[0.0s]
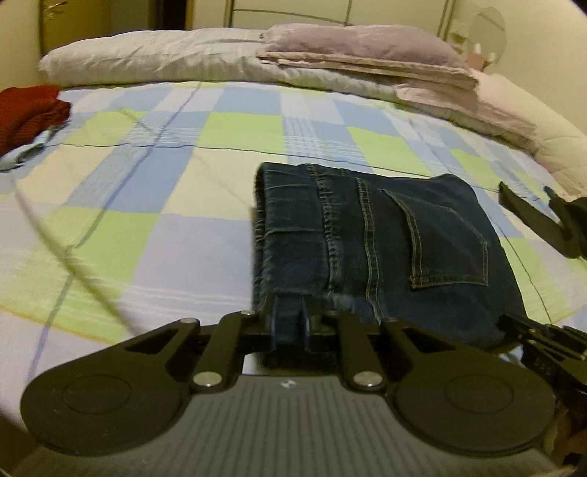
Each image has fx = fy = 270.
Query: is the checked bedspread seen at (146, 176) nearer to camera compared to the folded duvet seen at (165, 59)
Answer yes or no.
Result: yes
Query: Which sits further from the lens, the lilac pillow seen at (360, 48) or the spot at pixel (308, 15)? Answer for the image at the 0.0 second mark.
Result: The spot at pixel (308, 15), by depth.
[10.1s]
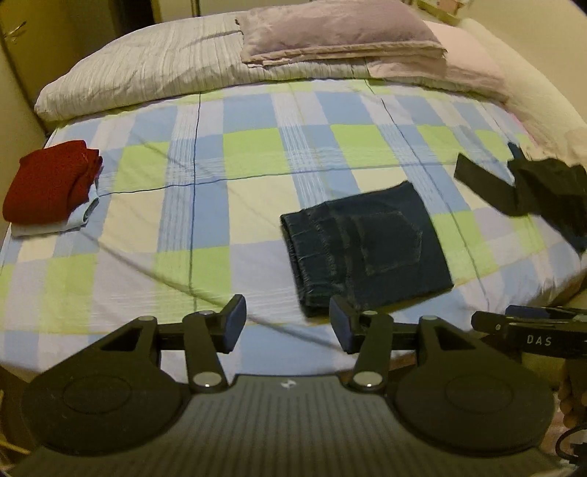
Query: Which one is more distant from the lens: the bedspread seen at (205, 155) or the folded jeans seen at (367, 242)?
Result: The bedspread.
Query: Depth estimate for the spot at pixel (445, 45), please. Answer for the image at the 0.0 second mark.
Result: It's about 64.9cm away.
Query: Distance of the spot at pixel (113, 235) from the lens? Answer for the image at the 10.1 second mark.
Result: That's 51.6cm.
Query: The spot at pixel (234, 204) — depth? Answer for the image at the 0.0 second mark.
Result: It's roughly 31.6cm from the lens.
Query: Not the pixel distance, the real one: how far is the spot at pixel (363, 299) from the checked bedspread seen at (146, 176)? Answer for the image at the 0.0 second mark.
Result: Just about 31.5cm.
